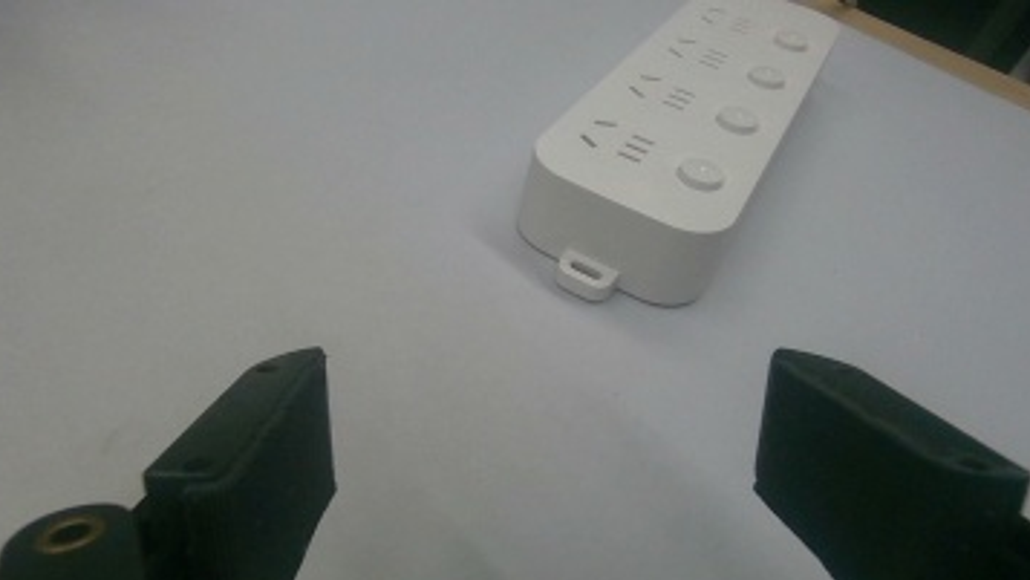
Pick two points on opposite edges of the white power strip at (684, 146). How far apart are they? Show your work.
Actual size ~ 6.5 cm
Edges: (588, 96), (757, 184)
Size in pixels = sqrt((757 - 588)**2 + (184 - 96)**2) = 191 px
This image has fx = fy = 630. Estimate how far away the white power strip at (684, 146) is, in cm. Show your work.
Distance from the camera = focal length * actual size / size in pixels = 630 * 6.5 / 191 = 21.4 cm
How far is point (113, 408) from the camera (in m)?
0.157
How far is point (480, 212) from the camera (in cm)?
22.3
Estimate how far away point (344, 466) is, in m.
0.154
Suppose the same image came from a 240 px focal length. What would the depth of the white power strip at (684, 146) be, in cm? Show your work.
Distance from the camera = focal length * actual size / size in pixels = 240 * 6.5 / 191 = 8.2 cm
